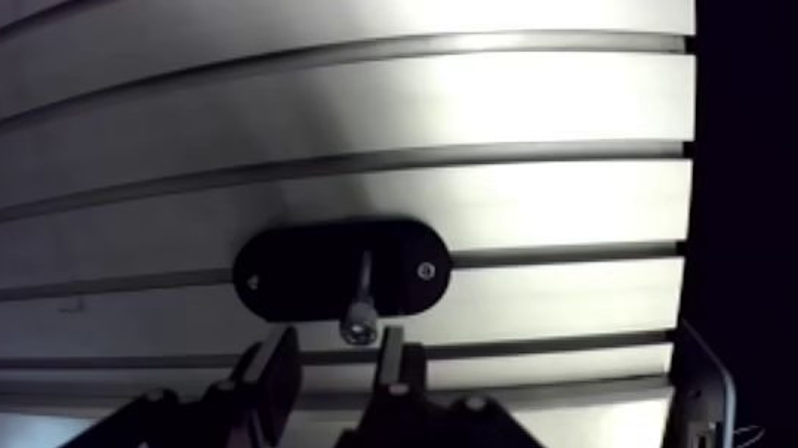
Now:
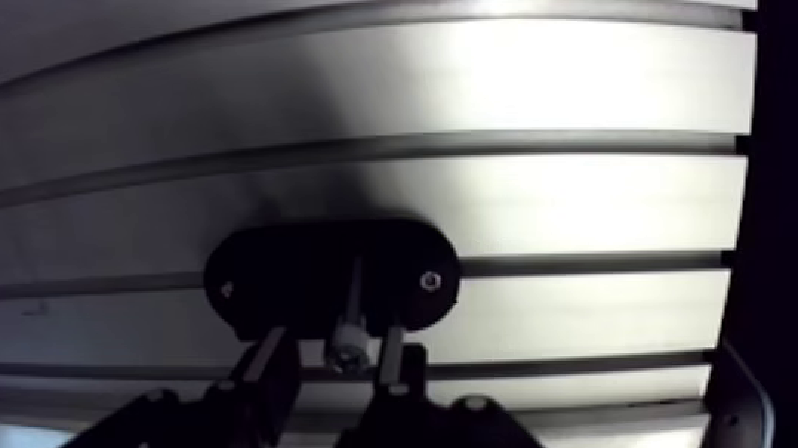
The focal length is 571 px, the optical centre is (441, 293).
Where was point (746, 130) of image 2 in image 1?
[691, 137]
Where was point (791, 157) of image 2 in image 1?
[771, 168]
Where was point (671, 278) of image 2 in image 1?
[631, 266]
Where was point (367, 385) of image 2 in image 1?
[373, 368]
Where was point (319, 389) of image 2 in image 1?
[330, 371]
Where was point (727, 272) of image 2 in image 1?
[681, 260]
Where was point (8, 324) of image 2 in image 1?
[44, 321]
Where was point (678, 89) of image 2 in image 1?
[629, 105]
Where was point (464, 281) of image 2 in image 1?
[454, 272]
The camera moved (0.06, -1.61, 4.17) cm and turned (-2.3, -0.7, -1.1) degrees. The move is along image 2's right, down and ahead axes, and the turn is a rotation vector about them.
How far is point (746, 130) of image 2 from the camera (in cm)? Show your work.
In image 1: (691, 137)
Lens distortion: too large to triangulate
Estimated depth ≈ 19.2 cm
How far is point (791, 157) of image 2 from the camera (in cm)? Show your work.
In image 1: (771, 168)
Lens distortion: too large to triangulate
Estimated depth ≈ 111.7 cm
